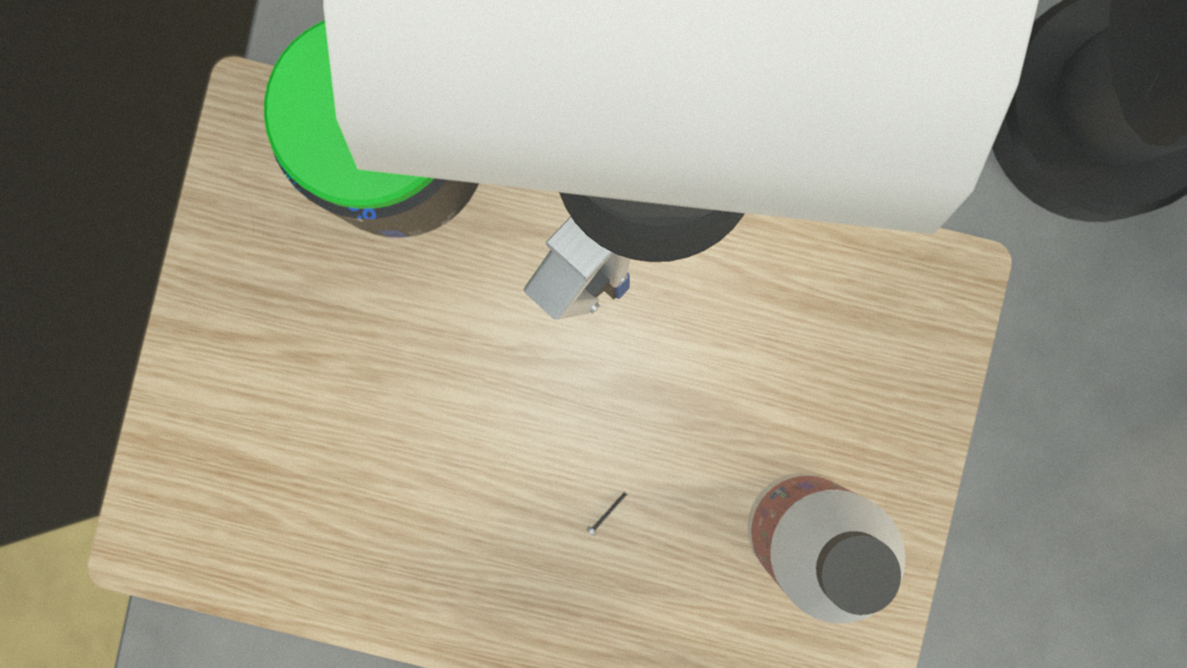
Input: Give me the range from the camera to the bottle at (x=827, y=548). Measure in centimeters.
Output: I'd estimate 47 cm.
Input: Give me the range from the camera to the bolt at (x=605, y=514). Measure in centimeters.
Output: I'd estimate 59 cm.
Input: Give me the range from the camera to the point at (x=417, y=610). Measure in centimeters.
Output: I'd estimate 59 cm.
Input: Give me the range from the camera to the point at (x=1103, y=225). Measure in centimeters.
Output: I'd estimate 60 cm.
